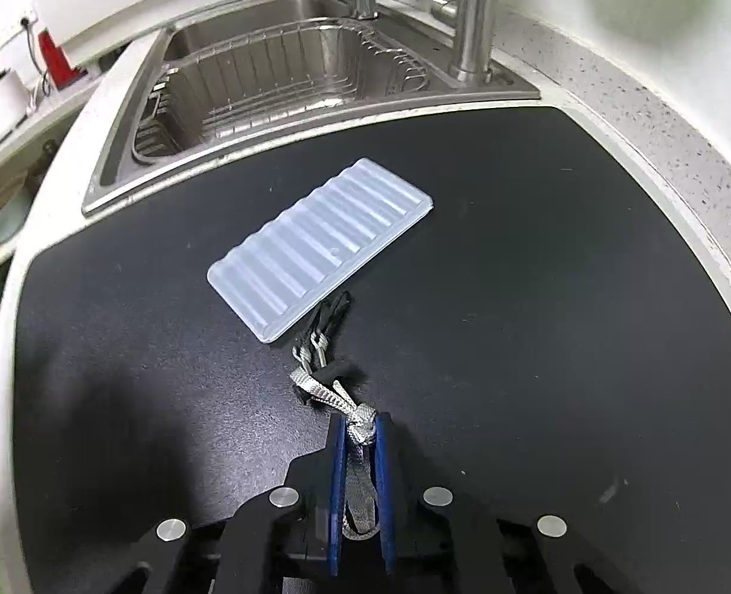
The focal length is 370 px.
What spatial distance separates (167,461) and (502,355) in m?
0.147

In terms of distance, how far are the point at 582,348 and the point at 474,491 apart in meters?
0.081

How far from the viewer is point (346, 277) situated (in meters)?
0.162

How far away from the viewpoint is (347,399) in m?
0.129

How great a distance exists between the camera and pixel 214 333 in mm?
153

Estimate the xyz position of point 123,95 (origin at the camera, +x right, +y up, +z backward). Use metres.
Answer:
(-0.316, 0.280, -0.350)

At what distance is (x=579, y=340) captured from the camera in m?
0.146

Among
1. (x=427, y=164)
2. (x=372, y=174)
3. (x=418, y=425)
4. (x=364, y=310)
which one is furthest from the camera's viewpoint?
(x=427, y=164)

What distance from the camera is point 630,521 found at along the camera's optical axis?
10.0 cm

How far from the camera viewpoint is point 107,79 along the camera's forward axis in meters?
0.425

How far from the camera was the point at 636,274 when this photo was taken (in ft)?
0.542

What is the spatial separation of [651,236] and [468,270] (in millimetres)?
141

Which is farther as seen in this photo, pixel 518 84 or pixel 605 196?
pixel 518 84

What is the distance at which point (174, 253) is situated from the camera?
0.181 meters

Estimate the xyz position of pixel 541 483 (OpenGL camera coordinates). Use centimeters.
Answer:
(6.9, -7.0, -11.4)

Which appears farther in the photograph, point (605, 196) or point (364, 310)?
point (605, 196)

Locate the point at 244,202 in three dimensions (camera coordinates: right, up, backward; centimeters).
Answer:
(-6.9, 5.6, -19.8)

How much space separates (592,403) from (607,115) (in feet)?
0.911

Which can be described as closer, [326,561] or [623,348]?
[326,561]

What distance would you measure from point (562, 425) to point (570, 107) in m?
0.292

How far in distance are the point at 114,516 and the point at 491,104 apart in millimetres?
361

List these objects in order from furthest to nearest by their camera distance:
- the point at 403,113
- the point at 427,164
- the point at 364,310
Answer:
the point at 403,113
the point at 427,164
the point at 364,310

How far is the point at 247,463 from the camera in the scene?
0.403 feet
